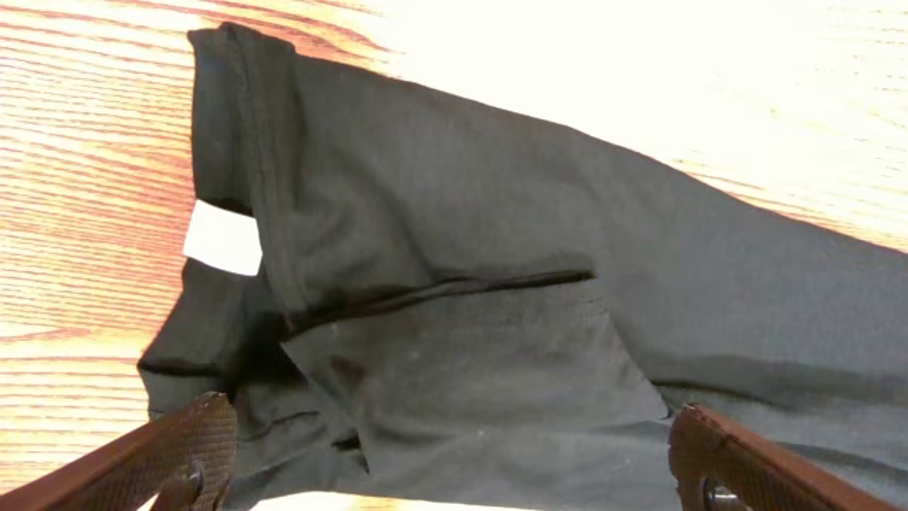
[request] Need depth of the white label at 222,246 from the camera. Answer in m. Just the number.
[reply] 0.208
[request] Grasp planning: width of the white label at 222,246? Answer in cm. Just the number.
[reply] 3.3
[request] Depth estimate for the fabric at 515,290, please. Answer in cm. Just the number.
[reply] 23.5
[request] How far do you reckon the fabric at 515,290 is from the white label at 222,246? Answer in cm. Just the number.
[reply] 14.1
